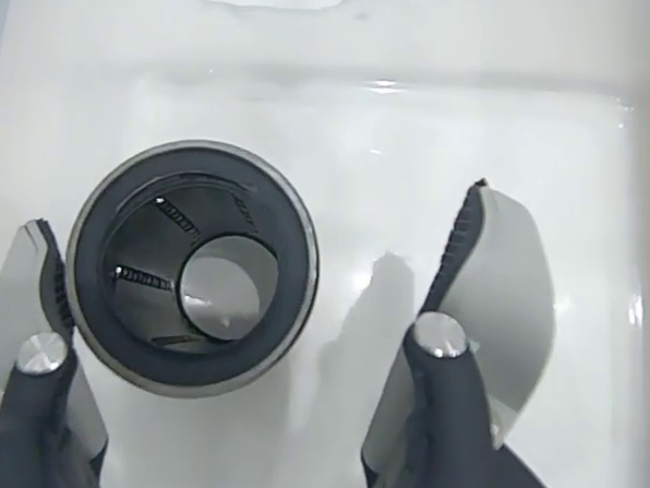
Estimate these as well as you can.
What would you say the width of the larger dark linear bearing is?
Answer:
4.9 cm
